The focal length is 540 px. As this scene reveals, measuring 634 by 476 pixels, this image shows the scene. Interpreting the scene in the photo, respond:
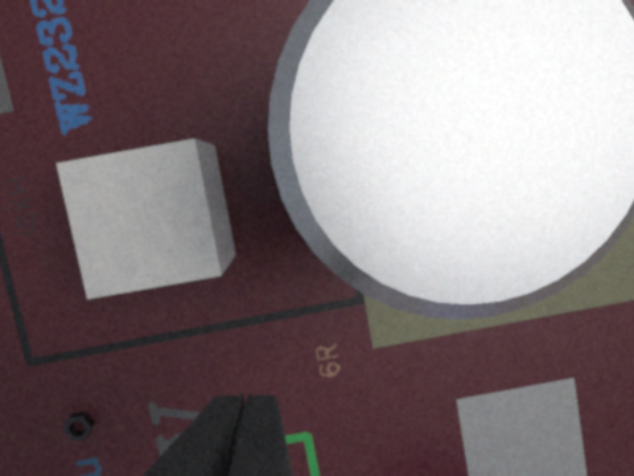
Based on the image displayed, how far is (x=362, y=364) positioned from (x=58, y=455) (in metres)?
0.129

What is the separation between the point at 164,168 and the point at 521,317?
0.149 m

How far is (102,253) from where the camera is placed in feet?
0.541

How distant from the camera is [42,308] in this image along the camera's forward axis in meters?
0.209

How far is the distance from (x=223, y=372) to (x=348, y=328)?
53 millimetres

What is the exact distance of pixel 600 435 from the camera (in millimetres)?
226

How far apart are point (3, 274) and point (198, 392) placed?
89mm

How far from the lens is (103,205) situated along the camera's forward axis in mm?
163

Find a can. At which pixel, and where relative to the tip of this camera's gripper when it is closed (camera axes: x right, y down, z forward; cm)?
(464,144), offset (4.3, -5.6, -3.0)

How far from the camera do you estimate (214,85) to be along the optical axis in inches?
7.94

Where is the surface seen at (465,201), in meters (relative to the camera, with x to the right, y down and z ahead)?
(0.027, -0.007, 0.100)

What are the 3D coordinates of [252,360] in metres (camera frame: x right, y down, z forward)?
(-0.026, 0.049, 0.216)

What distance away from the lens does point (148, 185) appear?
0.535ft

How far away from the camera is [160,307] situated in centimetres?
21.1

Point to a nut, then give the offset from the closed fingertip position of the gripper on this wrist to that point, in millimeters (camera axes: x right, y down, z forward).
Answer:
(77,433), offset (-79, 39, 85)

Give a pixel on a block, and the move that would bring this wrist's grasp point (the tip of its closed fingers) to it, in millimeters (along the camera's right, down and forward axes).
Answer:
(148, 217), offset (-35, -46, 36)

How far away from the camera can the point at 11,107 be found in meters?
0.199
